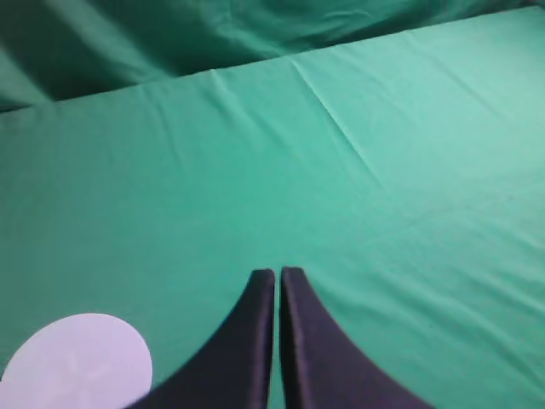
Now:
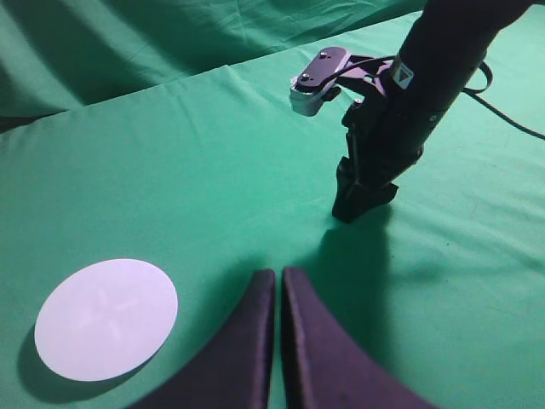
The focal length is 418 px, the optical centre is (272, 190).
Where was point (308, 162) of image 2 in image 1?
[295, 207]
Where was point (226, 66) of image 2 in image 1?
[211, 71]
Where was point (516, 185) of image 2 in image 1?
[500, 261]
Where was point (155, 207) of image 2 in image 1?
[128, 247]
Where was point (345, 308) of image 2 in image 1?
hidden
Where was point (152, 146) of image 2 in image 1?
[127, 166]
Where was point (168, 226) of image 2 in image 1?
[142, 273]
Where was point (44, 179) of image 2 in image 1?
[3, 197]
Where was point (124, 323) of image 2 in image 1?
[92, 397]
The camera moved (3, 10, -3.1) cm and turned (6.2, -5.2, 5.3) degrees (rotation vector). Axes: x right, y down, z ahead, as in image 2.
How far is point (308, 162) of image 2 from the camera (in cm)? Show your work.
Match in image 1: (295, 207)
Lens distortion: small
Corrected for the turn = (295, 207) rotated by (-6.2, 5.2, -5.3) degrees = (337, 249)
Disparity in y = 249 - 162 = 87 px
Pixels from centre = 249 - 190 = 59 px
Depth = (focal length * move down - pixels from centre * move ahead) / disparity = (418 * 10 - 59 * (-3.1)) / 87 = (4180 - (-182.9)) / 87 = 4362.9 / 87 = 50.1 cm
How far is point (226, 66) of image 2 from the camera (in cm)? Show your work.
Match in image 1: (211, 71)
Lens distortion: small
Corrected for the turn = (211, 71) rotated by (-6.2, 5.2, -5.3) degrees = (242, 124)
Disparity in y = 124 - 66 = 58 px
Pixels from centre = 124 - 190 = -66 px
Depth = (focal length * move down - pixels from centre * move ahead) / disparity = (418 * 10 - (-66) * (-3.1)) / 58 = (4180 - 204.6) / 58 = 3975.4 / 58 = 68.5 cm
